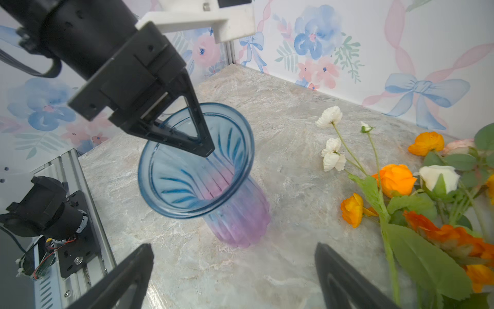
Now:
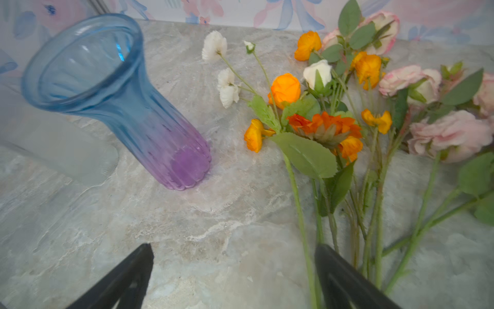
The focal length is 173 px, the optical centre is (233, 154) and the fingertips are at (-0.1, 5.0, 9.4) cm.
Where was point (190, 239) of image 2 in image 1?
[268, 278]
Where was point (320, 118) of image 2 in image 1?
[455, 232]
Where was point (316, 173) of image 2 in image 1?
[433, 285]
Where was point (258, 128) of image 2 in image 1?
[360, 205]
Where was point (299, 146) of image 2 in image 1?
[416, 247]
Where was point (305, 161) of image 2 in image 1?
[419, 265]
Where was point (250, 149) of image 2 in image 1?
[346, 221]
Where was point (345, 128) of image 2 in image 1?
[487, 255]
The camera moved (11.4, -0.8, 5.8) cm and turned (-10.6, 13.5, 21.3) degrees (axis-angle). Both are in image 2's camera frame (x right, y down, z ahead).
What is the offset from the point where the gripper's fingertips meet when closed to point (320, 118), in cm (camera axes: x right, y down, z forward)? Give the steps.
Match in image 1: (455, 232)
Lens distortion: small
Without the rotation = (455, 232) rotated by (10.6, -13.5, -21.3) degrees = (373, 126)
Parallax in x = 373 - 320 = 53 px
Pixels from centre = 373 - 233 = 140 px
Depth = (focal length × move right - pixels from centre × move ahead) / parallax = (173 × 11.4 - 140 × 5.8) / 53 = (1972.2 - 812) / 53 = 1160.2 / 53 = 21.9 cm
Right of the camera ≈ 11.1 cm
Down from the camera ≈ -4.2 cm
From the fingertips = (right, down, depth) - fingertips = (11.1, -4.2, 21.9) - (-0.1, 5.0, 9.4) = (11.2, -9.2, 12.5) cm
Would closing now pinch that exact spot? no
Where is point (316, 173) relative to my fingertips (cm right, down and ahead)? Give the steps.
Match in image 1: (433, 285)
Lens distortion: small
Without the rotation = (433, 285) rotated by (10.6, -13.5, -21.3) degrees = (367, 169)
Parallax in x = 367 - 316 = 51 px
Pixels from centre = 367 - 233 = 134 px
Depth = (focal length × move right - pixels from centre × move ahead) / parallax = (173 × 11.4 - 134 × 5.8) / 51 = (1972.2 - 777.2) / 51 = 1195 / 51 = 23.4 cm
Right of the camera = (x - centre x) × depth / focal length = (316 - 233) × 23.4 / 173 = 11.2 cm
Down from the camera = (y - centre y) × depth / focal length = (173 - 154) × 23.4 / 173 = 2.6 cm
From the fingertips = (right, down, depth) - fingertips = (11.2, 2.6, 23.4) - (-0.1, 5.0, 9.4) = (11.3, -2.4, 14.0) cm
Would closing now pinch that exact spot? no
